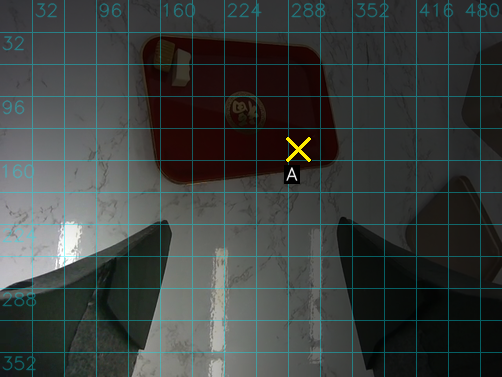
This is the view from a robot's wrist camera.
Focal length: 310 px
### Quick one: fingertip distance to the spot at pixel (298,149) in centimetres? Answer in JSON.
{"value_cm": 27.6}

